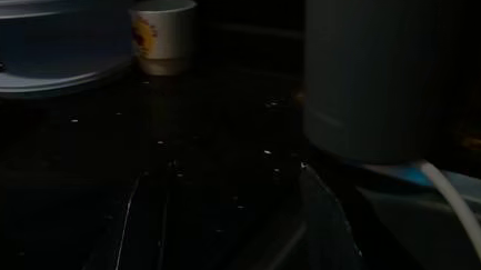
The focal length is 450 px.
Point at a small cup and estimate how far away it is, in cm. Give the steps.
Position in the image: (163, 22)
Edges: (133, 37), (193, 37)
Span in pixels = 193 - 133 = 60 px
True span ~ 7.1 cm
Distance from the camera = focal length * true span / span in pixels = 450 * 7.1 / 60 = 53.2 cm
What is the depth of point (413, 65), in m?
0.31
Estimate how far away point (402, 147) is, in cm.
34.0
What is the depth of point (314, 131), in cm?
37.0
